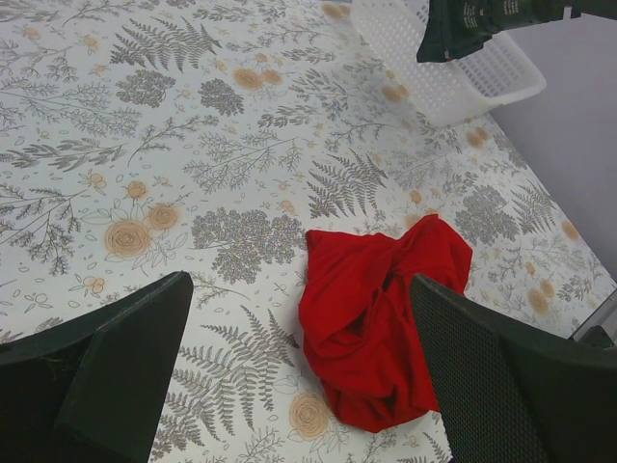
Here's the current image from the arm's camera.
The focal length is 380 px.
* **closer: the surface at (428, 345) or the surface at (390, 141):** surface at (428, 345)
* **proximity winner the surface at (574, 33) vs the surface at (357, 422):** surface at (357, 422)
* **farther from camera (the surface at (234, 393) vs the surface at (543, 190)):** surface at (543, 190)
